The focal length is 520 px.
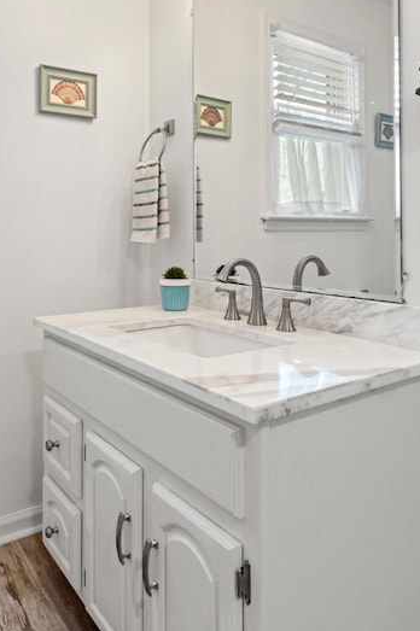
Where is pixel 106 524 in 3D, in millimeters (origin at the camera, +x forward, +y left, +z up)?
(1341, 257, -497)

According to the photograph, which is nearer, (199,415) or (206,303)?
(199,415)

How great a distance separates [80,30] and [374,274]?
4.71ft

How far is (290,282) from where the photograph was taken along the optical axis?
1.55 meters

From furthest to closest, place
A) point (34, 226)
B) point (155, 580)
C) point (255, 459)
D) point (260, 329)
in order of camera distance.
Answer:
1. point (34, 226)
2. point (260, 329)
3. point (155, 580)
4. point (255, 459)

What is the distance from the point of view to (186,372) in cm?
102

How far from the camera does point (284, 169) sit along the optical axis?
5.02ft

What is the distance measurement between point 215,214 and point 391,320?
75 centimetres

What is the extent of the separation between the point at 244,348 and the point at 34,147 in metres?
1.07

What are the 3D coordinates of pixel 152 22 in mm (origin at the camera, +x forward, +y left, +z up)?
(2012, 236, 1223)

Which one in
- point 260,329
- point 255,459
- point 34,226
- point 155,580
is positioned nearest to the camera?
point 255,459

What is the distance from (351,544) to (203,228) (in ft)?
3.71

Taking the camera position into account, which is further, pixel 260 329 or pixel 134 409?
pixel 260 329

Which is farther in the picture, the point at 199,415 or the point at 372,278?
the point at 372,278

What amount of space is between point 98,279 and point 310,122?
3.38ft

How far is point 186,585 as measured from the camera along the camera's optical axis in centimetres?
106

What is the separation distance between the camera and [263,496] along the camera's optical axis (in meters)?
0.88

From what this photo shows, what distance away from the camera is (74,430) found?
1.47 meters

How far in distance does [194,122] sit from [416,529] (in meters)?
1.39

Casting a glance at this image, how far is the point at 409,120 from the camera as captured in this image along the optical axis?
3.94ft

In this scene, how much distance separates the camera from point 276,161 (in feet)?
5.08

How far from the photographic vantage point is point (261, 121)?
1.58m

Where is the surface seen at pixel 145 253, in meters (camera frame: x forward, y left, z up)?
(2.15, 0.27, 0.26)
